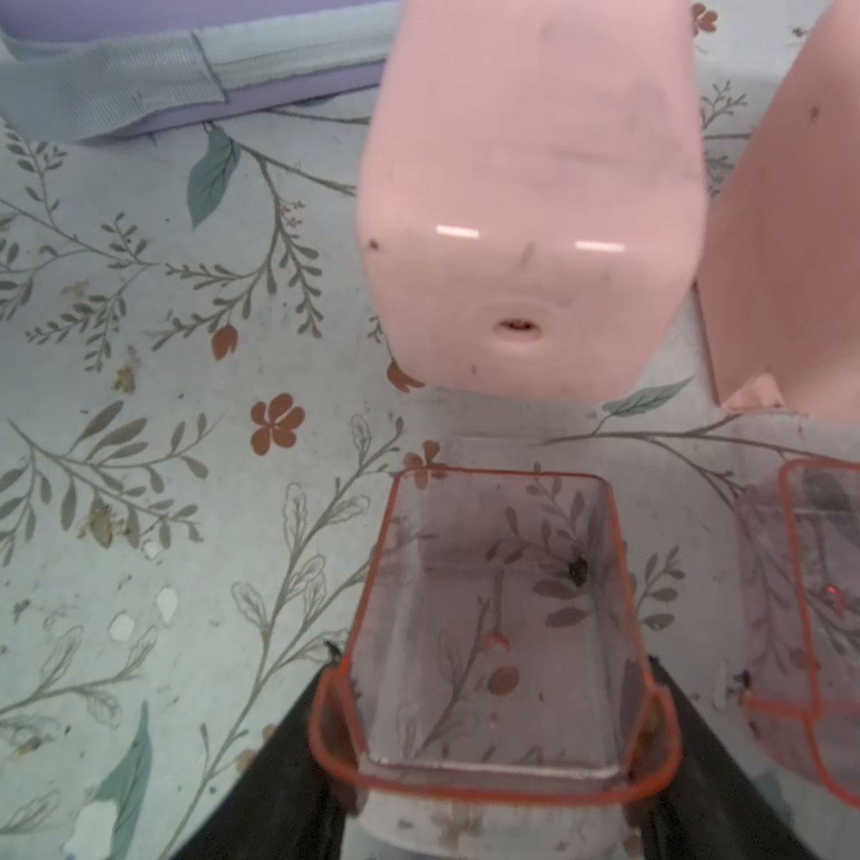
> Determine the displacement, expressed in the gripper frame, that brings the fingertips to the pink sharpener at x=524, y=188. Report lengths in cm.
0.4 cm right, then 8.5 cm up, then 1.3 cm forward.
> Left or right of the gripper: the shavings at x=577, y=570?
Right.
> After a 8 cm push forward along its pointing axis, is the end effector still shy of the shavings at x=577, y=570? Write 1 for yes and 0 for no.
0
